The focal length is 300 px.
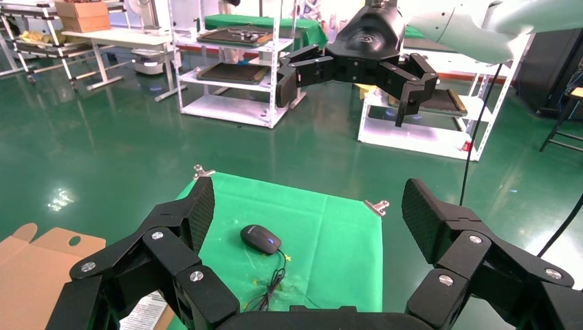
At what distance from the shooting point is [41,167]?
2077mm

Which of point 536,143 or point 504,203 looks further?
point 536,143

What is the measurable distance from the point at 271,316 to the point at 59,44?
375.0 cm

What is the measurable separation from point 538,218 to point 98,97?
12.784ft

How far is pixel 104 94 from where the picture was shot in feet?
10.476

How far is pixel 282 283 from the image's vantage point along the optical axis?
648mm

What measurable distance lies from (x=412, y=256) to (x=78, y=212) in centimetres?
191.8

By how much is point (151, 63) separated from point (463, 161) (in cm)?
357.1

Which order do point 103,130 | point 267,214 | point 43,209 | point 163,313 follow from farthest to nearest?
point 103,130 > point 43,209 > point 267,214 > point 163,313

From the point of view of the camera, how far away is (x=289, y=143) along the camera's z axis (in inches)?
98.43

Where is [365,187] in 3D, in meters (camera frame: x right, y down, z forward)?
(0.498, 0.127, 2.040)

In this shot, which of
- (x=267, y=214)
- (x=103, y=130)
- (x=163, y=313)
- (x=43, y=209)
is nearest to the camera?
(x=163, y=313)

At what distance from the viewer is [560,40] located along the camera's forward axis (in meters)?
2.843

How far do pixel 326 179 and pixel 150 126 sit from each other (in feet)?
5.426

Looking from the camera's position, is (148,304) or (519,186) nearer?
(148,304)

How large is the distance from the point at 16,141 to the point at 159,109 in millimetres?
1109

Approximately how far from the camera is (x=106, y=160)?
7.130ft

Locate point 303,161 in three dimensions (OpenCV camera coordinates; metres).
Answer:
(0.086, -0.057, 2.280)

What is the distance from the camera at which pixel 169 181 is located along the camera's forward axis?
2018mm

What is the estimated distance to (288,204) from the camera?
862 mm

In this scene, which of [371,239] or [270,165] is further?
[270,165]

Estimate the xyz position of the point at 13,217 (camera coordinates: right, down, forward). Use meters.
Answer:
(-1.590, 0.279, 1.692)

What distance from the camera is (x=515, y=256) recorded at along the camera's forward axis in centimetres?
9.7
